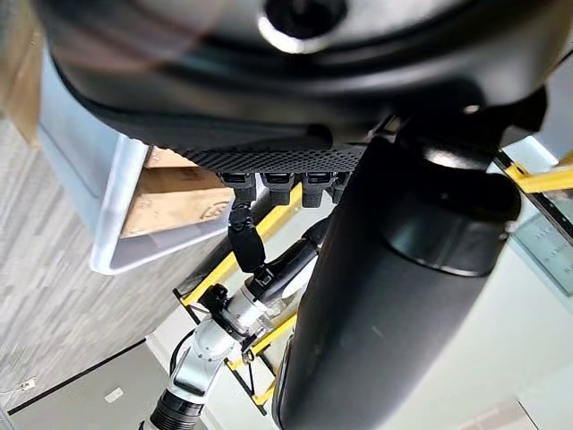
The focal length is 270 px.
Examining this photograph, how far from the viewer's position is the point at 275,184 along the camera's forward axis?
0.133m

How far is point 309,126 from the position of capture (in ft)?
0.202

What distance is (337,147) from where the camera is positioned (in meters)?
0.069

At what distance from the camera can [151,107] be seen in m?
0.060

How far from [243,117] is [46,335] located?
226.3cm

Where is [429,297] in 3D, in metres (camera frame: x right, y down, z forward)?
(0.029, 0.016, 0.062)

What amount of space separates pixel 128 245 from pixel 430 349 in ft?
2.196

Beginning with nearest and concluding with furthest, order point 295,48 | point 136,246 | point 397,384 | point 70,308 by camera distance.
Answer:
point 295,48 < point 397,384 < point 136,246 < point 70,308

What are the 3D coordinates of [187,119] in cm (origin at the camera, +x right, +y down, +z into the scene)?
(-2.5, -2.4, 6.1)

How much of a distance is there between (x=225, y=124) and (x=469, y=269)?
2.45 inches

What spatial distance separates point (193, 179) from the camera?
61.9 centimetres

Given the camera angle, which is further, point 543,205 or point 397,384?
point 543,205

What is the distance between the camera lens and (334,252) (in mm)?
71

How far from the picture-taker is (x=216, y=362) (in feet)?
1.364

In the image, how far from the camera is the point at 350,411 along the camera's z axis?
83 mm

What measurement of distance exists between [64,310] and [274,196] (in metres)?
1.963

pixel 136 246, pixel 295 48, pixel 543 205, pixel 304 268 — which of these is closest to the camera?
pixel 295 48

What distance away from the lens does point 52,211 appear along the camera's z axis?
0.942 metres

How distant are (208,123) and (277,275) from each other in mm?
342

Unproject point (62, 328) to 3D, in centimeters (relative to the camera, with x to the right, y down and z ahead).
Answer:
(-147.1, 63.8, 168.0)

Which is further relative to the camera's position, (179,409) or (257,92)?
(179,409)

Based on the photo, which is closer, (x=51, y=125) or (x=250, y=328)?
(x=250, y=328)
